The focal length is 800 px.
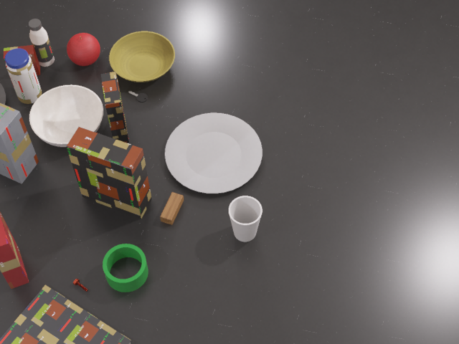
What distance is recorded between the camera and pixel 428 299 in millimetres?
1702

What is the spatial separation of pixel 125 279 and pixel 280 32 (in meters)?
0.82

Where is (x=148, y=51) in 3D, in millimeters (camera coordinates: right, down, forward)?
(-213, -317, 2083)

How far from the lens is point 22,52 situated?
6.213ft

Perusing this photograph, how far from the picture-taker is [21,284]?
172.7 centimetres

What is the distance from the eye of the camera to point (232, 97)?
2.00m

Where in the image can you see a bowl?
(65, 113)

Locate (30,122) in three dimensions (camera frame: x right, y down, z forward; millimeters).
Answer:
(-474, -117, 1894)

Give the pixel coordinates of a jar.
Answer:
(23, 75)

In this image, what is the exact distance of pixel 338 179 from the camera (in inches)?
73.57

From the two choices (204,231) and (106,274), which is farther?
(204,231)

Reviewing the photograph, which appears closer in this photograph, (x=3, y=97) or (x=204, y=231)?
(x=204, y=231)

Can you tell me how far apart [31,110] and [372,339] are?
95.6cm

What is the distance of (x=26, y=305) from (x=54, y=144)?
1.276 feet

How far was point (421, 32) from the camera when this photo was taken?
2116 mm

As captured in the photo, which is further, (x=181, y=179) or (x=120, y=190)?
(x=181, y=179)

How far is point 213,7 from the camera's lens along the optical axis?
2173 mm

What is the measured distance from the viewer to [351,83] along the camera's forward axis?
2.02 m

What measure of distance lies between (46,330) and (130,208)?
1.065 ft
